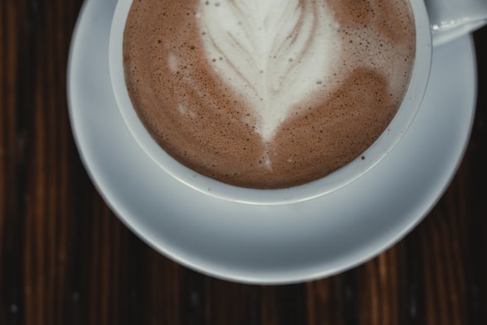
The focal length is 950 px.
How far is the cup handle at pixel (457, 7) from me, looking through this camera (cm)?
31.3 centimetres

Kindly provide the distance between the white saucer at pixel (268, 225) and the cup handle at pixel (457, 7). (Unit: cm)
10.1 centimetres

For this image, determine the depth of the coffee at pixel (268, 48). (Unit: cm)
32.5 centimetres

